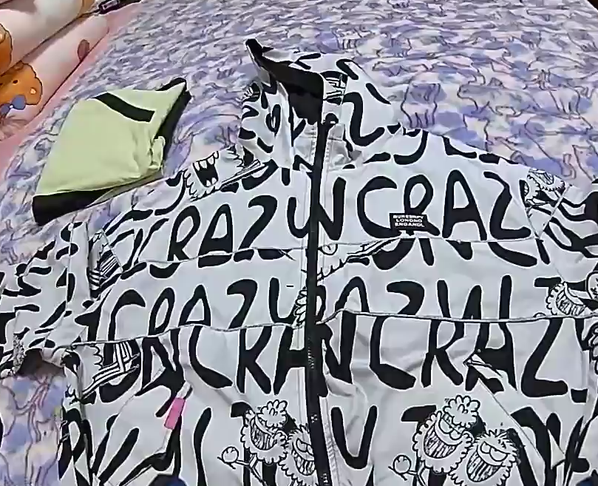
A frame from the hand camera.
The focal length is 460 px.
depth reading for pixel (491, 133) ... 25 inches
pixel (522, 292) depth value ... 18 inches
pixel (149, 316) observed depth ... 21 inches
